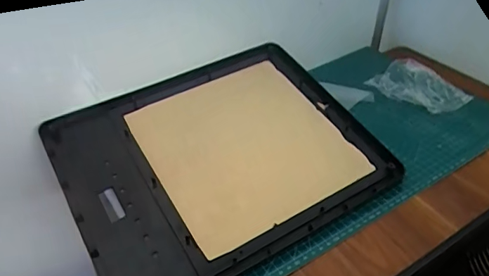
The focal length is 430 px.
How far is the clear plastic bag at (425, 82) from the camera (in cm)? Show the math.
Endpoints: (364, 82), (473, 98)
Actual size ≈ 15.6 cm
Apparent size = √((473 − 364)² + (98 − 82)²) = 110 px
Distance = focal length × actual size / apparent size = 430 × 15.6 / 110 = 61.0 cm
